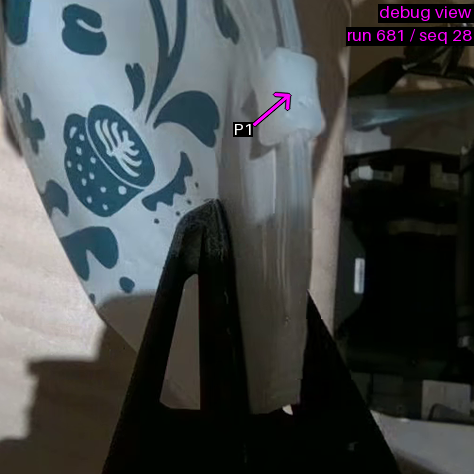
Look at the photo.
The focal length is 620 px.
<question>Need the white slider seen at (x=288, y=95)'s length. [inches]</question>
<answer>0.5 inches</answer>
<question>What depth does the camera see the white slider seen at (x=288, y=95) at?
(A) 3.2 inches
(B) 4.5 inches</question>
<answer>A</answer>
